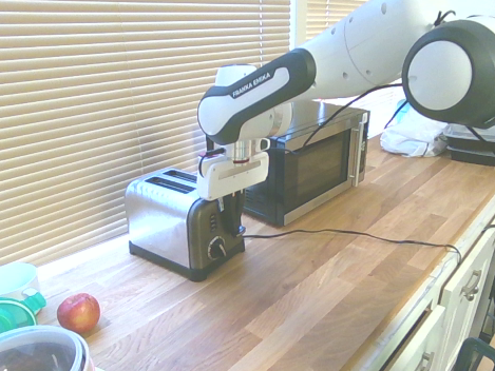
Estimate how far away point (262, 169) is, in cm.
95.7
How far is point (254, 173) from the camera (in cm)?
93.9
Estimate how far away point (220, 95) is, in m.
0.691
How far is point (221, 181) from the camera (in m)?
0.856
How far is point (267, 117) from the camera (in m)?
0.746
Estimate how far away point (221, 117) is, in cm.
69.6
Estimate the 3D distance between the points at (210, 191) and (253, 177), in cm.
13.5
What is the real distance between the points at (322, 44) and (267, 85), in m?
0.097
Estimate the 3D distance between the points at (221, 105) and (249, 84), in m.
0.069
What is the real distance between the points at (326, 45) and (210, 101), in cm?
21.9
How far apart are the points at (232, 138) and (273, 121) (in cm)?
8.8
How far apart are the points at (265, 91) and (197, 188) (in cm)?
28.5
